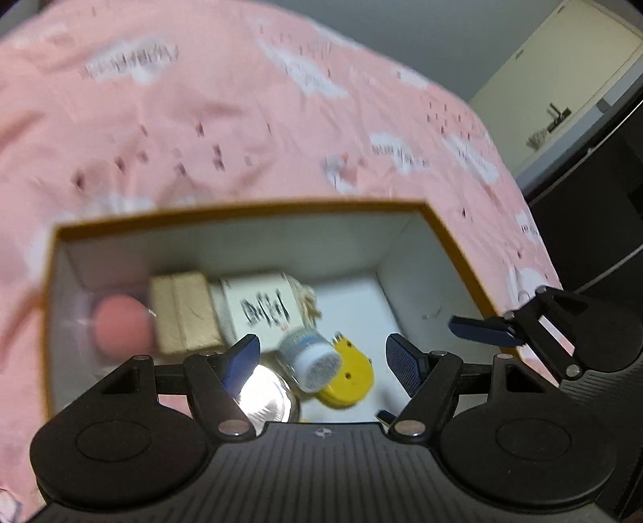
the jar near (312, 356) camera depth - 8.0 inches
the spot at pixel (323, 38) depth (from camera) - 30.0 inches
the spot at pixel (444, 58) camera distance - 66.6 inches
